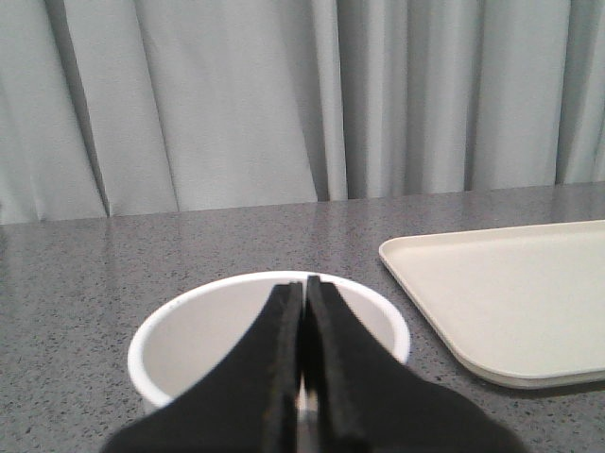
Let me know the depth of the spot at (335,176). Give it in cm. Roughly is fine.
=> About 65 cm from the camera.
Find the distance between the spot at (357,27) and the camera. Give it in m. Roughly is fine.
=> 0.62 m from the camera.
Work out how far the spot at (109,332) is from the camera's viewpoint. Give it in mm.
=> Close to 336 mm.
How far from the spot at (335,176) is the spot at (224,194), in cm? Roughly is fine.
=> Best guess: 16 cm.
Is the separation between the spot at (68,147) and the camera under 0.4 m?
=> no
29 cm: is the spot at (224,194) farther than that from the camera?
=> yes
